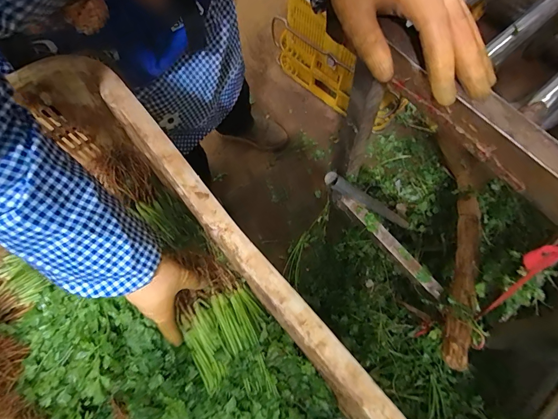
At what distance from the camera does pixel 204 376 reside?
0.52m

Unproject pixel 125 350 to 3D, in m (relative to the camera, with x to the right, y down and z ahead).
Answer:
(-0.226, 0.209, 0.502)

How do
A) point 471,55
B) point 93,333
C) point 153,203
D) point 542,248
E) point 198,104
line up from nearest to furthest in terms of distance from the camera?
point 471,55 → point 542,248 → point 93,333 → point 153,203 → point 198,104

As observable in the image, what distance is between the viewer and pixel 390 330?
85.0cm

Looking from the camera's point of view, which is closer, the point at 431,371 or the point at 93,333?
the point at 93,333

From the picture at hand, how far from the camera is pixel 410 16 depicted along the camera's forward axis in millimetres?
249

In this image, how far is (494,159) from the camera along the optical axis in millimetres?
271

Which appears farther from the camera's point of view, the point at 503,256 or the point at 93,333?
the point at 503,256

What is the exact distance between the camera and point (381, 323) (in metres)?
0.86

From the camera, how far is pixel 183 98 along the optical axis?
61.9 cm

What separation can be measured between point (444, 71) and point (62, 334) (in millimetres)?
626

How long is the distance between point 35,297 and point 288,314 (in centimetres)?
49.5

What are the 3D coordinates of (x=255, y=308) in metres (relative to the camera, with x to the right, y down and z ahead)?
(-0.036, 0.154, 0.525)

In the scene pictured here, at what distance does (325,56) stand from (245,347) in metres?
0.91

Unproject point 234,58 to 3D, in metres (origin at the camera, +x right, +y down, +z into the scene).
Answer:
(-0.088, -0.301, 0.685)

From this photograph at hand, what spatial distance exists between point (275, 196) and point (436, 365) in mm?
656

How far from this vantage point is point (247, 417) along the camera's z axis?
1.583ft

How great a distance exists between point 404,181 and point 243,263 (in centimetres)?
89.7

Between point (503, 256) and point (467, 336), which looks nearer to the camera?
point (467, 336)

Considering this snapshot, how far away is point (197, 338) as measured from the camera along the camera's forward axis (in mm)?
524

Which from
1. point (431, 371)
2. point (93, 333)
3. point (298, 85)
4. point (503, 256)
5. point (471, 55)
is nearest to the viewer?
point (471, 55)

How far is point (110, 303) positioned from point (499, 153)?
0.53 metres

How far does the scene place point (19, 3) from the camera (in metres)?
0.23
